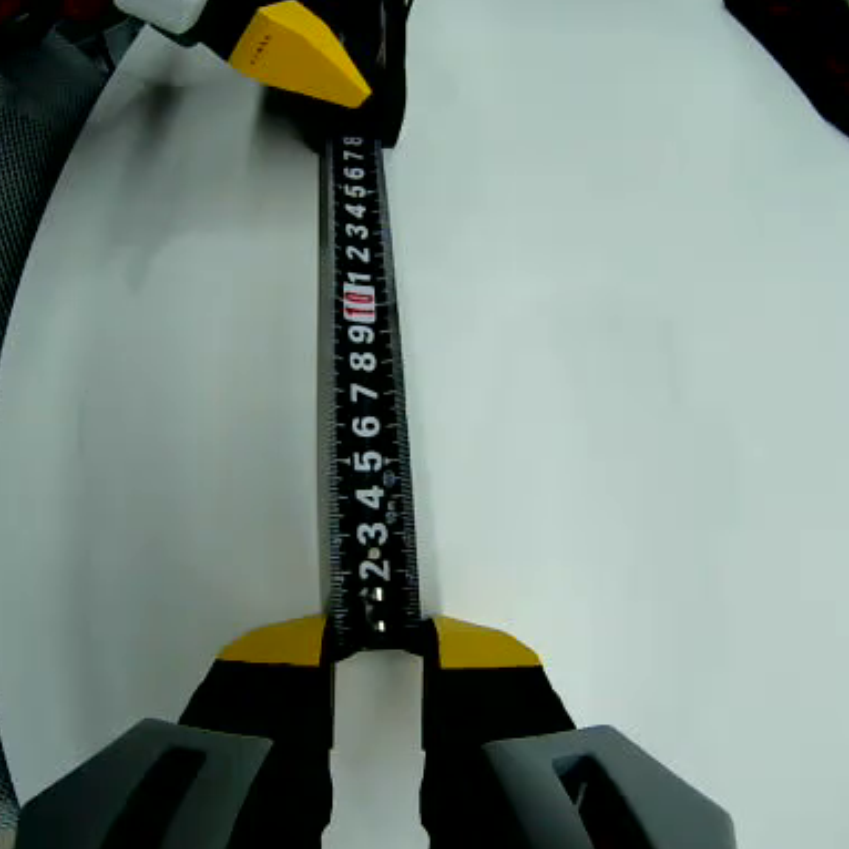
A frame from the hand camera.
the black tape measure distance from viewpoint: 4 inches
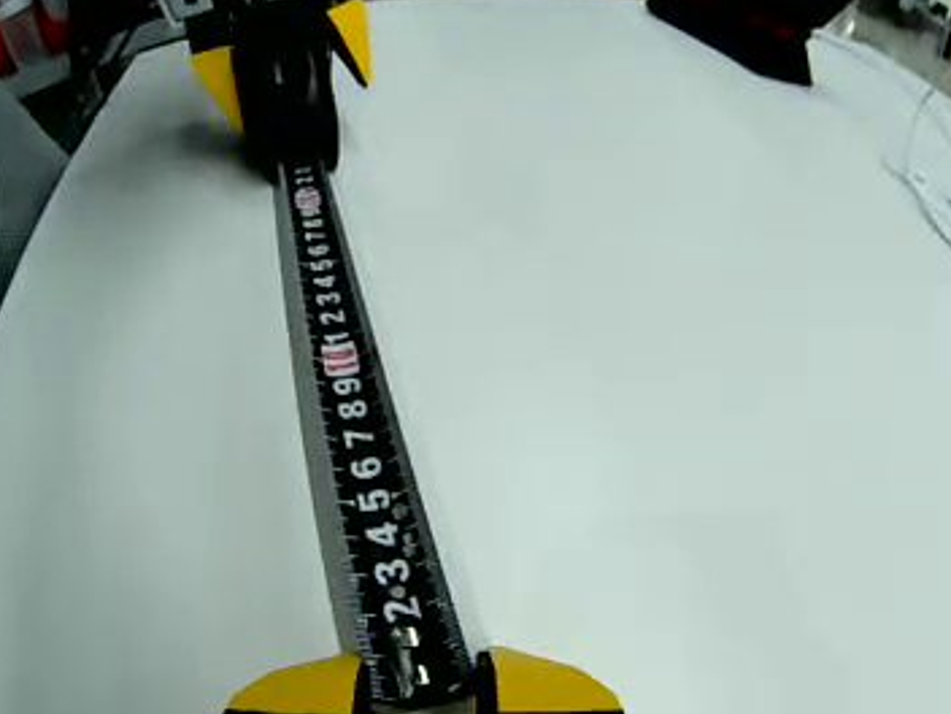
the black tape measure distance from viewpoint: 6 inches
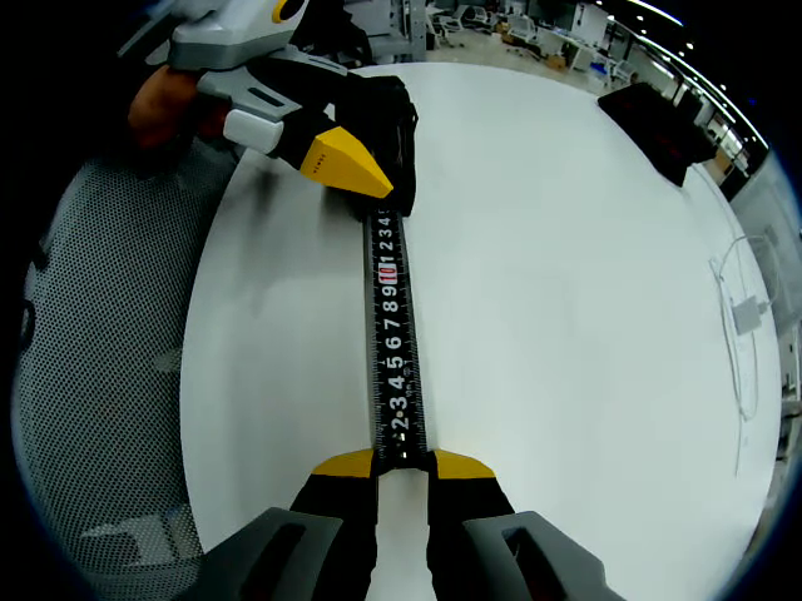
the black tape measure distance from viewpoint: 4 inches
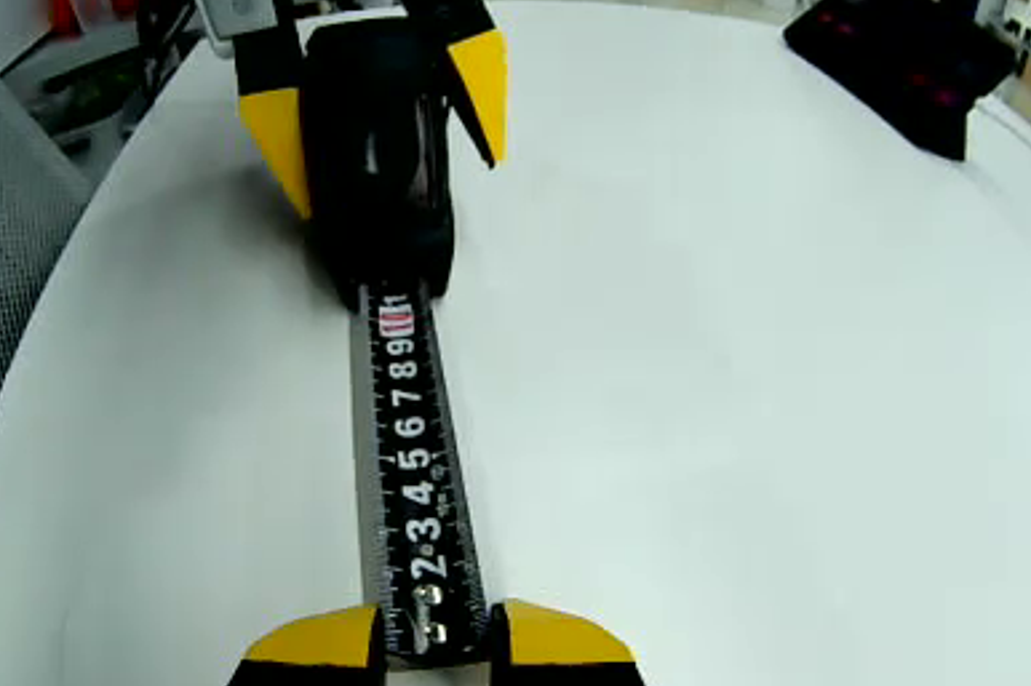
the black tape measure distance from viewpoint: 5 inches
